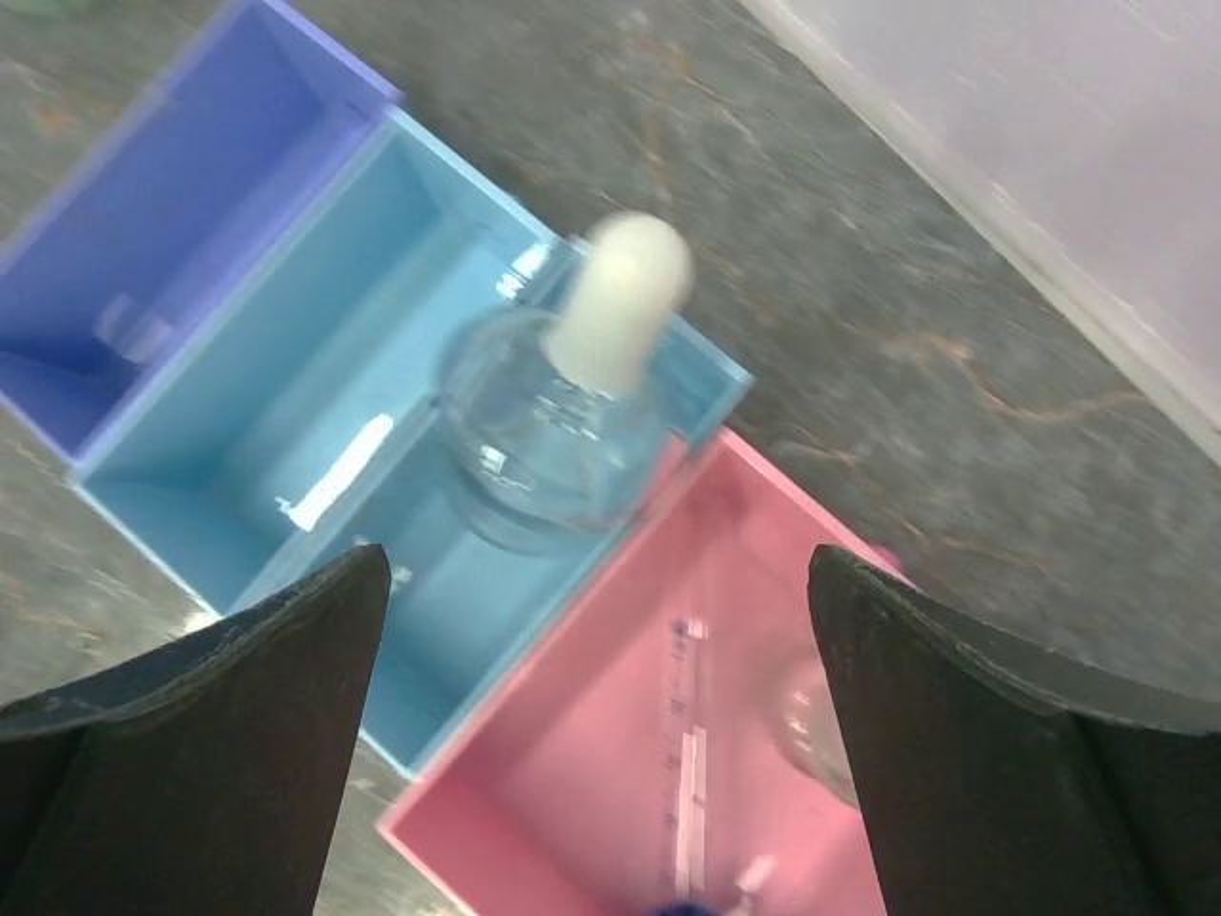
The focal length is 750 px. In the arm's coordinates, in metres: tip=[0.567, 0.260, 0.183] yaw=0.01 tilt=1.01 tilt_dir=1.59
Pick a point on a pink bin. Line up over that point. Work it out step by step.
Pink bin: at (630, 802)
Spot straight below the gripper: (605, 566)
Gap right in the picture ≈ 0.009 m
Gap up in the picture ≈ -0.091 m
Picture right, in the arm's axes = (cos(yaw), sin(yaw)) = (cos(0.01), sin(0.01)) = (1.000, 0.010)
Picture up, in the arm's axes = (-sin(yaw), cos(yaw)) = (-0.010, 1.000)
Move = gap right * picture right + gap up * picture up = 0.009 * (1.000, 0.010) + (-0.091) * (-0.010, 1.000) = (0.010, -0.091) m
New position = tip + move = (0.567, 0.260) + (0.010, -0.091) = (0.577, 0.169) m
Distance to move = sqrt(0.010^2 + (-0.091)^2) = 0.092 m
Lined up before moving (within 0.02 m)? 0.092 >= 0.02, so no
